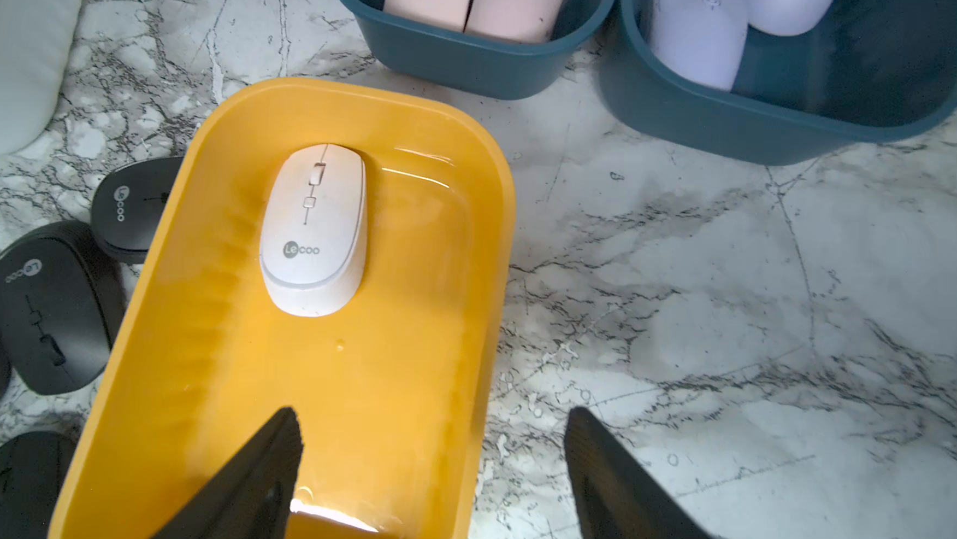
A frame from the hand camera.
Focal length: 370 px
How far is the white mouse @ (315, 224) from the end of the gripper fingers?

5.6 inches.

Along the approach axis only, how far from the fingertips to the yellow bin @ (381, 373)?

3.8 inches.

The yellow bin, relative to the gripper: left side or right side?

Left.

